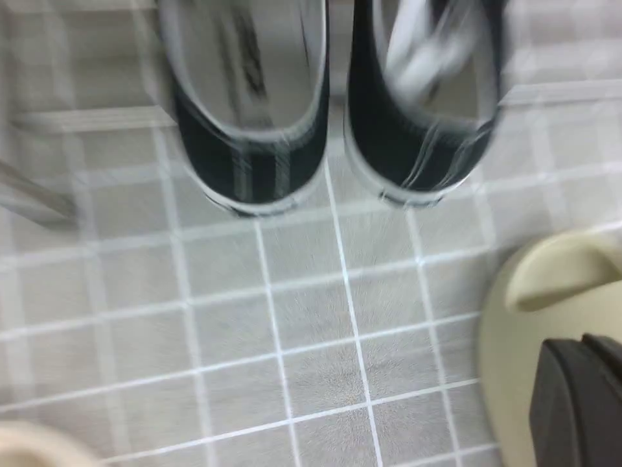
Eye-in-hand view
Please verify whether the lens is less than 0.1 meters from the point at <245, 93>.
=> no
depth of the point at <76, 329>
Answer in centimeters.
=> about 35 centimeters
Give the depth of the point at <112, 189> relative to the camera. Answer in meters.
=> about 0.36 meters
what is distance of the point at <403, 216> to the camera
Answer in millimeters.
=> about 372 millimeters
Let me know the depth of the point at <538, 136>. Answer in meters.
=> about 0.39 meters
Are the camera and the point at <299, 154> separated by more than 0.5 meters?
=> no
